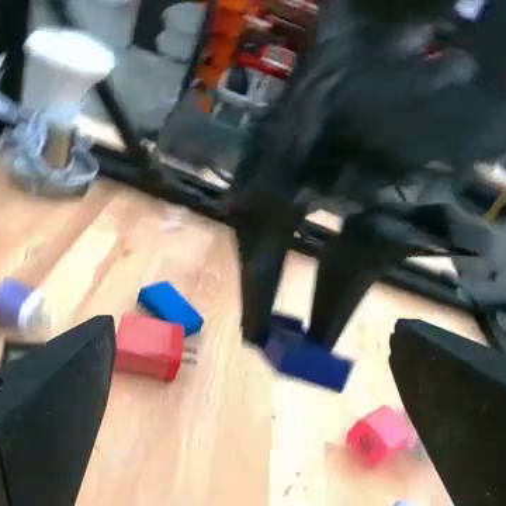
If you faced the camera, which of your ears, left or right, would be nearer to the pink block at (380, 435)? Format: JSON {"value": "left"}
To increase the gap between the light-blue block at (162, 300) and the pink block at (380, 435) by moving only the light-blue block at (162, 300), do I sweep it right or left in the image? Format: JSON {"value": "left"}
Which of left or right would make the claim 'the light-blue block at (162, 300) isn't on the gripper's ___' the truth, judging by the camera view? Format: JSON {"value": "right"}
